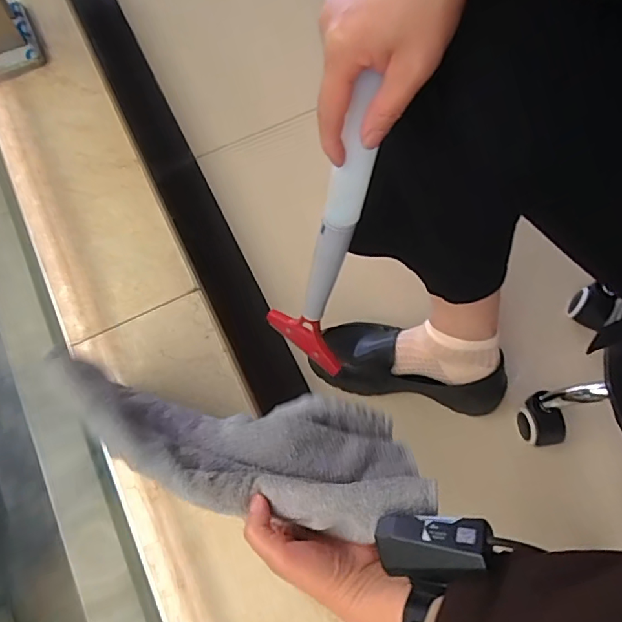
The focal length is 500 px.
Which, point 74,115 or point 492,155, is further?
point 74,115

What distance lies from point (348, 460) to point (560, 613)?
196 mm

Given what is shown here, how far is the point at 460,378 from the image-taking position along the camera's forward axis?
593 millimetres

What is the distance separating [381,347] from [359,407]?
15.6 centimetres

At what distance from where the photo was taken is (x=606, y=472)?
0.624m

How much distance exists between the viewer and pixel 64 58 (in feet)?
2.311

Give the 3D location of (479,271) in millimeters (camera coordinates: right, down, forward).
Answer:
(158, -37, 473)

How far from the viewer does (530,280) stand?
709 mm

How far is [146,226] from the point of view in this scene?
620mm

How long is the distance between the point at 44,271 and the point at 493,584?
55.9 centimetres

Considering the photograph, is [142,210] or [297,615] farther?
[142,210]

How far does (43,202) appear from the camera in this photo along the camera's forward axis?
630mm

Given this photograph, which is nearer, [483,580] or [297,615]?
[483,580]

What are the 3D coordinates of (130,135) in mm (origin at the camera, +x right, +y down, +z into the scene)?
(-238, -232, 665)

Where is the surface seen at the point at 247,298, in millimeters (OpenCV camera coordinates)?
(-99, -20, 795)

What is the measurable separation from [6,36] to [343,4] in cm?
60.6

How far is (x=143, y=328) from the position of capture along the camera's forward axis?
1.879 feet

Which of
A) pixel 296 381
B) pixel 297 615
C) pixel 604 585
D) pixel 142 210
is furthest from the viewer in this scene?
pixel 296 381

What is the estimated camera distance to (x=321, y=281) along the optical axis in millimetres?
456

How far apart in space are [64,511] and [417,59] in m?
0.532

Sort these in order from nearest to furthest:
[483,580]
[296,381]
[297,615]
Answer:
[483,580] < [297,615] < [296,381]

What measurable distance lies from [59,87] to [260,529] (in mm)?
643

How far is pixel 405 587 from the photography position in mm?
338
